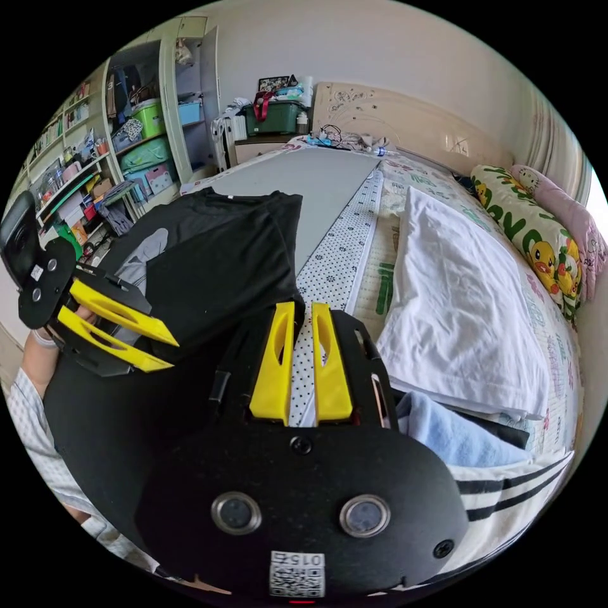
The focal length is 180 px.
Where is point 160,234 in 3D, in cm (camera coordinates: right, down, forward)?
(-32.4, -16.7, 30.7)

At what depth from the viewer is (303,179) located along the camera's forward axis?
1.536 ft

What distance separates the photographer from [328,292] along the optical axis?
22.7 cm

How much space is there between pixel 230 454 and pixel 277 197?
1.387 feet

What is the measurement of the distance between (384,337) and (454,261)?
0.625ft

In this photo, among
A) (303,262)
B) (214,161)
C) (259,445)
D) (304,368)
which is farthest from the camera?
(214,161)

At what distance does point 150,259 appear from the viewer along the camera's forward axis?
24.9 cm

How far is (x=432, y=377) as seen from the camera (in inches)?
5.75

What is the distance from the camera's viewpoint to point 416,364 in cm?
15.3

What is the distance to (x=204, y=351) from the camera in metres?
0.171

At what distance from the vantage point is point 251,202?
34.9 cm

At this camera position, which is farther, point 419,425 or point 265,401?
point 419,425

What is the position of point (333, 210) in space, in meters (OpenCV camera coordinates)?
(0.064, -0.212, 0.350)

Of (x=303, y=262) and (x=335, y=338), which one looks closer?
(x=335, y=338)

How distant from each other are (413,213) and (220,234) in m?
0.364

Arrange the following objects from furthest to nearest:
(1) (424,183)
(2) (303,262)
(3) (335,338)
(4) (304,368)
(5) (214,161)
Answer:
(5) (214,161) > (1) (424,183) > (2) (303,262) > (4) (304,368) > (3) (335,338)

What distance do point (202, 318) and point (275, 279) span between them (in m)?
0.099

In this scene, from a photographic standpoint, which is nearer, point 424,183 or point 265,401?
point 265,401

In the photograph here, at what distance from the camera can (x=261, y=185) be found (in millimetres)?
438

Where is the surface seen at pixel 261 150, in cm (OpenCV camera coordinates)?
(-38.1, -143.4, 122.0)

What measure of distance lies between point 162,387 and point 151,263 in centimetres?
22.9

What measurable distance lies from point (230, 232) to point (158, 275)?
142mm

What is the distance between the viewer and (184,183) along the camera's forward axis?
158.8cm
